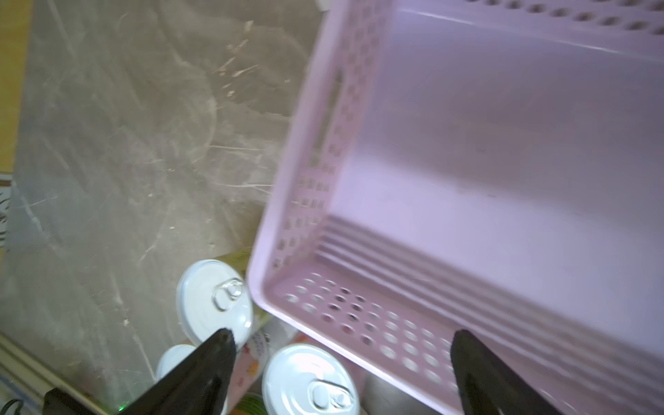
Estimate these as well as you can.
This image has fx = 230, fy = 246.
What lateral and vertical jog brings the TCP onto the line toward the basket at pixel column 467, row 202?
A. left 10.7 cm, up 0.3 cm
B. right 10.7 cm, up 0.3 cm

B

